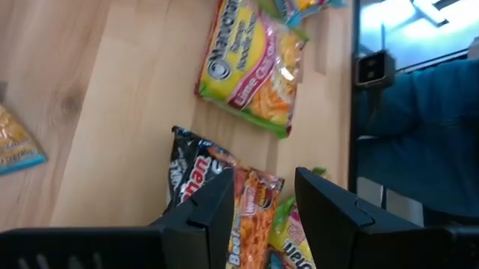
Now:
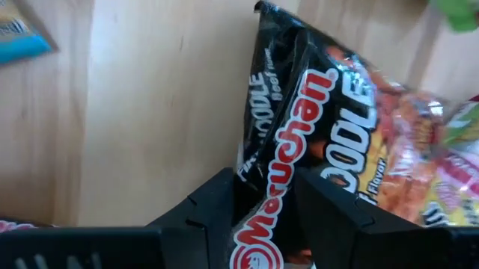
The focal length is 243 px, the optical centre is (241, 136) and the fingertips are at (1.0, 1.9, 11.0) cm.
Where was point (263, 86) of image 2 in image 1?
[178, 166]
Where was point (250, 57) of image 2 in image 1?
[169, 153]
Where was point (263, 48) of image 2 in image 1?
[177, 147]
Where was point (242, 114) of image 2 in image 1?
[165, 183]
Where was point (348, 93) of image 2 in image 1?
[214, 169]
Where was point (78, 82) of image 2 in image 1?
[57, 179]
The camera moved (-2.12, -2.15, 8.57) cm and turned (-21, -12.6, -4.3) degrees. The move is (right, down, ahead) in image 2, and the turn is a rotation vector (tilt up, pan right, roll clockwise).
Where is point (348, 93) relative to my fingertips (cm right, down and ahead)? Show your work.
Same point in image 1: (214, 169)
Lens distortion: small
Without the rotation = (214, 169) rotated by (21, 12.6, 4.3) degrees = (269, 78)
Disparity in x = 269 - 348 = -79 px
Pixels from centre = 269 - 241 = 28 px
Depth = (focal length * move right - pixels from centre * move ahead) / disparity = (243 * (-2.12) - 28 * 8.57) / (-79) = (-515.16 - 239.96) / (-79) = -755.12 / (-79) = 9.6 cm
Right of the camera = (x - centre x) * depth / focal length = (348 - 241) * 9.6 / 243 = 4.2 cm
Down from the camera = (y - centre y) * depth / focal length = (93 - 136) * 9.6 / 243 = -1.7 cm
From the fingertips = (right, down, depth) - fingertips = (4.2, -1.7, 9.6) - (1.0, 1.9, 11.0) = (3.2, -3.6, -1.4) cm
If I closed now, would that point be between the fingertips? no
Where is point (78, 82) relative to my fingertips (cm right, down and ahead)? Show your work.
Same point in image 1: (57, 179)
Lens distortion: small
Without the rotation = (57, 179) rotated by (21, 12.6, 4.3) degrees = (130, 78)
Disparity in x = 130 - 78 = 52 px
Pixels from centre = 130 - 241 = -111 px
Depth = (focal length * move right - pixels from centre * move ahead) / disparity = (243 * (-2.12) - (-111) * 8.57) / 52 = (-515.16 - (-951.27)) / 52 = 436.11 / 52 = 8.4 cm
Right of the camera = (x - centre x) * depth / focal length = (78 - 241) * 8.4 / 243 = -5.6 cm
Down from the camera = (y - centre y) * depth / focal length = (82 - 136) * 8.4 / 243 = -1.9 cm
From the fingertips = (right, down, depth) - fingertips = (-5.6, -1.9, 8.4) - (1.0, 1.9, 11.0) = (-6.6, -3.8, -2.6) cm
If I closed now, would that point be between the fingertips? no
